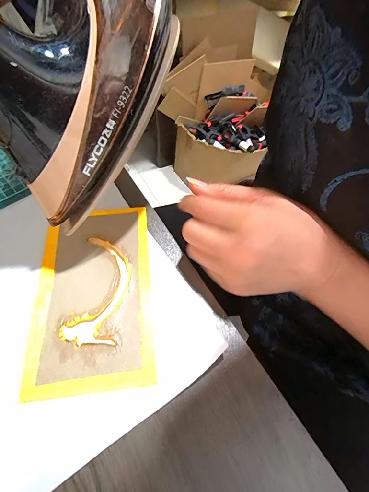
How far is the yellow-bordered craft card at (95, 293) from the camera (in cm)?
21.8
